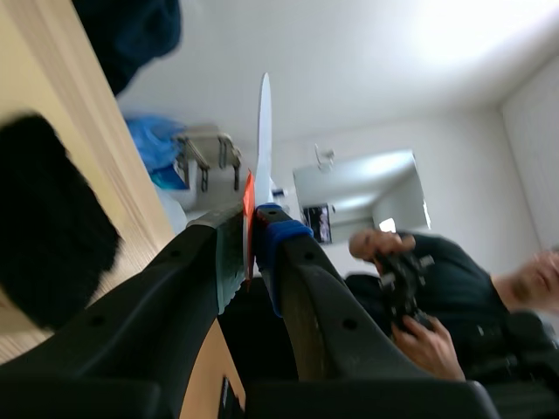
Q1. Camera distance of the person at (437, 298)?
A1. 83 cm

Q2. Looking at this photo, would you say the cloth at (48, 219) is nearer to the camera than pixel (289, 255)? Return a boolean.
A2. False

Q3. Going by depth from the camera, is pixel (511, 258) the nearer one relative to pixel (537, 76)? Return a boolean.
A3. False

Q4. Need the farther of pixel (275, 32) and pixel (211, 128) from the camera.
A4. Pixel (211, 128)

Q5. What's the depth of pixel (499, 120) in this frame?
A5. 238 cm

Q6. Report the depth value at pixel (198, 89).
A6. 173 cm

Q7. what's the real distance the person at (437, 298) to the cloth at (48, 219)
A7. 85 cm

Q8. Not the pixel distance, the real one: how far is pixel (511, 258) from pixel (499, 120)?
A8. 97 cm

